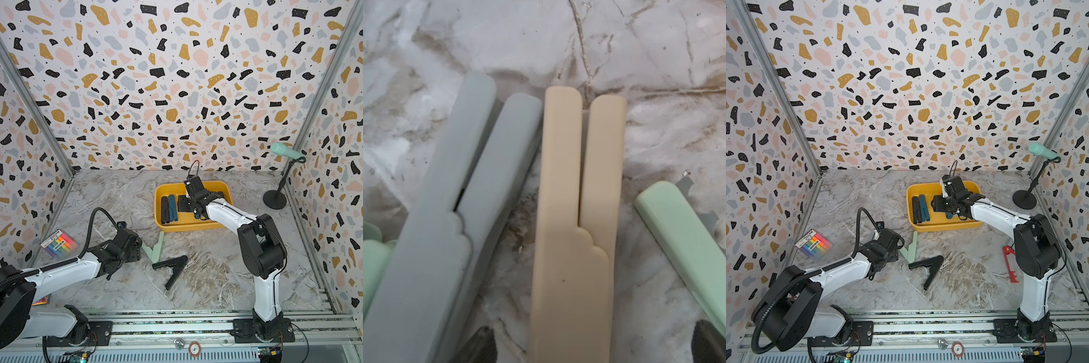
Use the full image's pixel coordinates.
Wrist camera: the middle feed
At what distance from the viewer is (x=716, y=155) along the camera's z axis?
0.13m

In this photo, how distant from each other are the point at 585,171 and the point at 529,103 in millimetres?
40

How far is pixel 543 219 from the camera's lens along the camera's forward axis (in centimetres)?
10.8

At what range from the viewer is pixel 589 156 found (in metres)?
0.11

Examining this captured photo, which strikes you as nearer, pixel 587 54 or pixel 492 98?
pixel 492 98

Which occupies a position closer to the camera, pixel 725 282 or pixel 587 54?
pixel 725 282

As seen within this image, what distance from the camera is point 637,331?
0.12m

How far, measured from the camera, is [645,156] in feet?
0.43

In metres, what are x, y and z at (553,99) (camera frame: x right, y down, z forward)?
(0.005, -0.033, 0.116)

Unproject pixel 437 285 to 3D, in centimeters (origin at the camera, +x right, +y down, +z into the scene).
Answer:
(-4.0, 3.7, 10.9)

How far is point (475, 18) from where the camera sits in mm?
161

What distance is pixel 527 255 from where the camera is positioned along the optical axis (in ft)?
0.43

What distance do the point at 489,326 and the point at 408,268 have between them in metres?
0.04

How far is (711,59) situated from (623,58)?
0.05 metres

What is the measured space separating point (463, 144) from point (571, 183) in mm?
49

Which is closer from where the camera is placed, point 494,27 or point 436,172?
point 436,172

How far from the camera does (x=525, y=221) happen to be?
0.14 metres
